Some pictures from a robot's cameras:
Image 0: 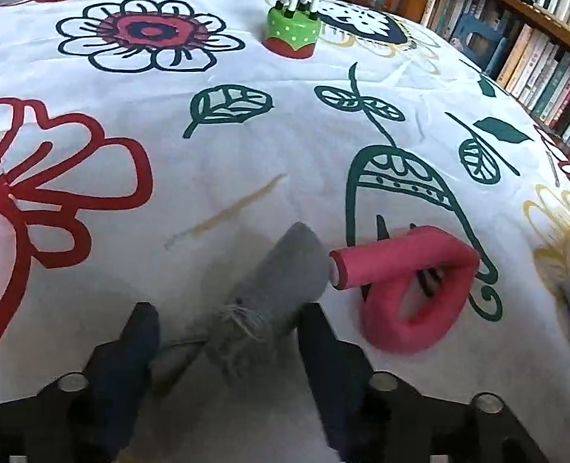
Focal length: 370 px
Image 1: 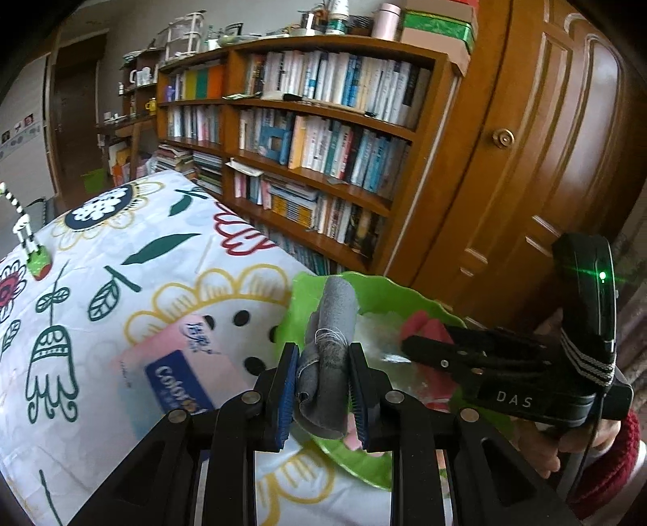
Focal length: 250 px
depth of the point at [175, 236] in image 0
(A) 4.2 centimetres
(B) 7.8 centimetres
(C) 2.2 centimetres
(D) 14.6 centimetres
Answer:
D
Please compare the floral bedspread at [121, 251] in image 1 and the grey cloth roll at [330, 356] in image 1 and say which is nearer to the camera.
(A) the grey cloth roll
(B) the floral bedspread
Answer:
A
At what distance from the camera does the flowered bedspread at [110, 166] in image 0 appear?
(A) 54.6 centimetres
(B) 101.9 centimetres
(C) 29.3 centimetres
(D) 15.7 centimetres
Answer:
D
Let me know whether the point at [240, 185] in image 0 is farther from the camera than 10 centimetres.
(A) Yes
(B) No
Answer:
A
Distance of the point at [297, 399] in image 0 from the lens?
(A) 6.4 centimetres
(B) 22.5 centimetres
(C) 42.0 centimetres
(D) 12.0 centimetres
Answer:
D
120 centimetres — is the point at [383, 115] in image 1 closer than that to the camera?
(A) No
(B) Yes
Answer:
B
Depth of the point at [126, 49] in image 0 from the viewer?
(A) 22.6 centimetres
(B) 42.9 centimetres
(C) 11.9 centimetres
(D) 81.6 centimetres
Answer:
A
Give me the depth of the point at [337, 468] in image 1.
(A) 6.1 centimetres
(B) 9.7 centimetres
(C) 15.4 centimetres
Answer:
C
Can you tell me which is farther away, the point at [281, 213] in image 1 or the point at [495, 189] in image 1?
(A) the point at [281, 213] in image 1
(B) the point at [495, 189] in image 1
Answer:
A
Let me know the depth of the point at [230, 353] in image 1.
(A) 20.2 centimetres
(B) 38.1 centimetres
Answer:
A
